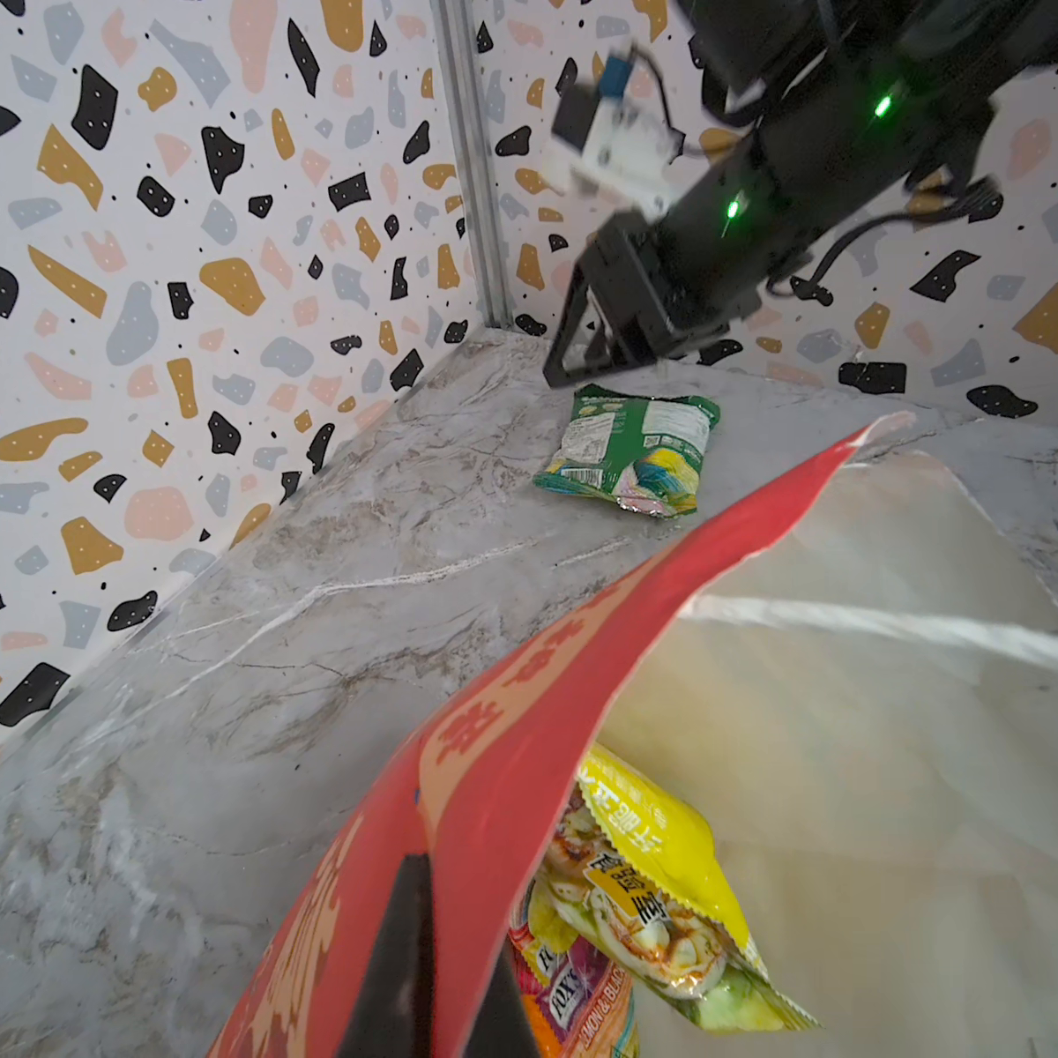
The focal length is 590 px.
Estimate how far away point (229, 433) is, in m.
0.574
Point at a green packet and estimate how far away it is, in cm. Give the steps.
Location: (630, 453)
Edge pixels: (566, 429), (702, 462)
Apparent size = √((702 − 566)² + (462 − 429)²) = 140 px
Actual size ≈ 12.1 cm
Depth = focal length × actual size / apparent size = 590 × 12.1 / 140 = 51.0 cm
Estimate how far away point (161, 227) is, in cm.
47.3
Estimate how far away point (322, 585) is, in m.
0.513
